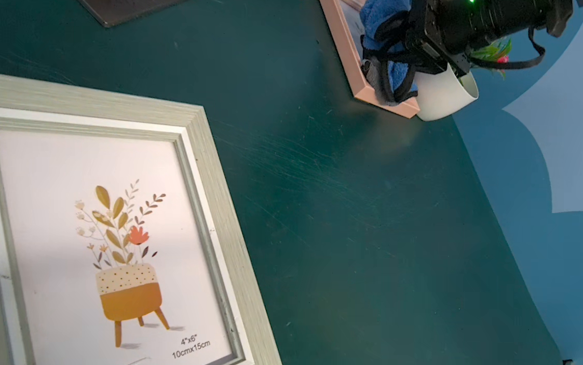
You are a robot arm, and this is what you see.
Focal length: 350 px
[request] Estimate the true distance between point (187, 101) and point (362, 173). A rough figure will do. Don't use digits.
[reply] Nineteen centimetres.
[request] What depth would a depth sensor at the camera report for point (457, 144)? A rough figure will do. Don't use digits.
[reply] Fifty-eight centimetres.
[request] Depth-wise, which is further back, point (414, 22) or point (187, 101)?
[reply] Point (414, 22).
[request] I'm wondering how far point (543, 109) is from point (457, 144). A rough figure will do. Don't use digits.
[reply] Fifteen centimetres.
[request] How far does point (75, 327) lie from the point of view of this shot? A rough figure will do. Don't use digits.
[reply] Seventeen centimetres.
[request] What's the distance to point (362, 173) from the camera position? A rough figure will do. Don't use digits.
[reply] Thirty-seven centimetres.
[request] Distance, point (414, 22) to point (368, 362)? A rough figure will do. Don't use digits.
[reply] Thirty-two centimetres.
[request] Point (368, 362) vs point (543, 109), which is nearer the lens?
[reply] Point (368, 362).
